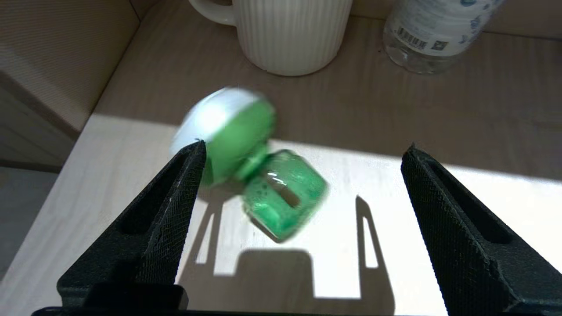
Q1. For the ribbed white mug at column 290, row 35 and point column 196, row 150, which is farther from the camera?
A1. the ribbed white mug at column 290, row 35

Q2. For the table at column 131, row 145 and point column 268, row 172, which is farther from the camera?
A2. the table at column 131, row 145

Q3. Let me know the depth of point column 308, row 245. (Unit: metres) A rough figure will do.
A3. 0.18m

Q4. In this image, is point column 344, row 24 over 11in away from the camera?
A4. no

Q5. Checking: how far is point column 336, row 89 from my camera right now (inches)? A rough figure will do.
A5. 9in

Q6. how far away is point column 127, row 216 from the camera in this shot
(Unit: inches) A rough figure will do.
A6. 3in

